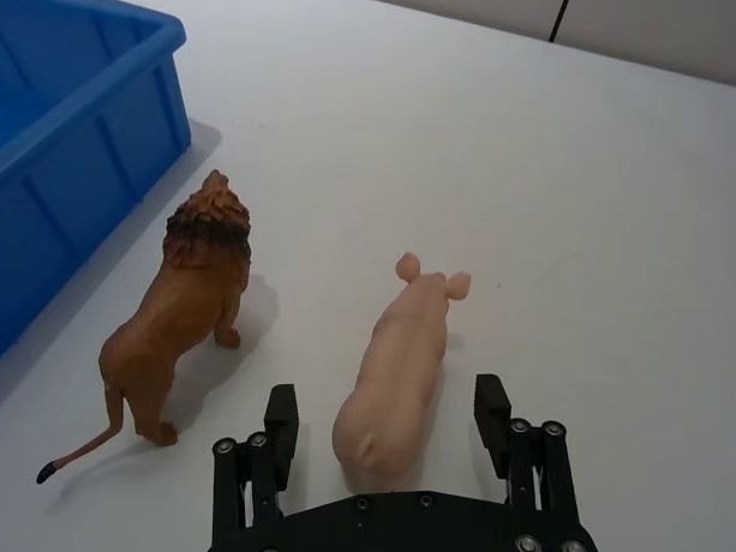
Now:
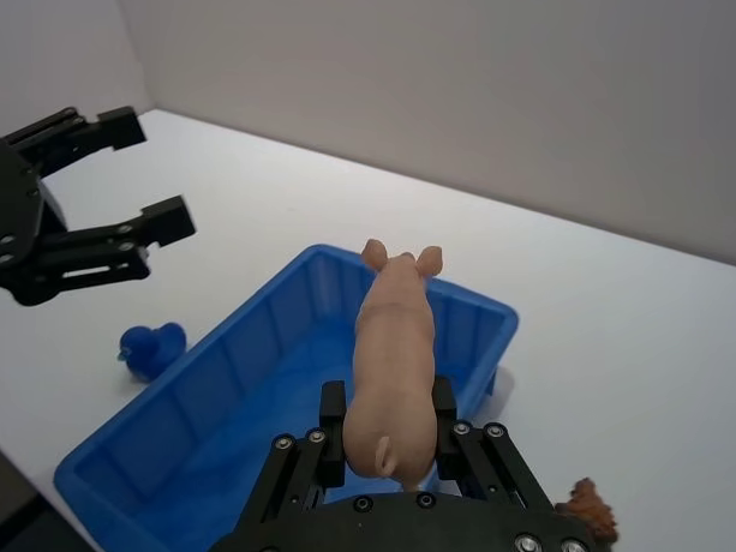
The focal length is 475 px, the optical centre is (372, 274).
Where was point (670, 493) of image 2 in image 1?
[374, 223]
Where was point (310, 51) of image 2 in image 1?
out of view
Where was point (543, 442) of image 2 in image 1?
[242, 192]
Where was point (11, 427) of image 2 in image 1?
out of view
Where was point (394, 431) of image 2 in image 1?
moved
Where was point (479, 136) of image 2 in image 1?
out of view
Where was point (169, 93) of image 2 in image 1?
out of view
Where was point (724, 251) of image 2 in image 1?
[477, 10]
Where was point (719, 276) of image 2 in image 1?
[469, 35]
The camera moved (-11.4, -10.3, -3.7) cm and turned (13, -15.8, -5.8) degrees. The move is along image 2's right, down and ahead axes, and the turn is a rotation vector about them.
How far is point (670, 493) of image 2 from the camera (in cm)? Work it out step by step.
Same point in image 1: (374, 223)
Lens distortion: small
With the camera's turn undone = (374, 223) rotated by (-13, 15.8, 5.8) degrees = (509, 339)
Shift in x = 509 - 670 = -161 px
Pixels from centre = 509 - 372 = 137 px
Depth = (focal length · move right - pixels from centre · move ahead) / shift = (475 · (-11.4) - 137 · (-3.7)) / (-161) = (-5415 - (-506.9)) / (-161) = -4908.1 / (-161) = 30.5 cm
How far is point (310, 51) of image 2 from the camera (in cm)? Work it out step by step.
Same point in image 1: out of view, so can't triangulate
Depth by eye ≈ 60.9 cm
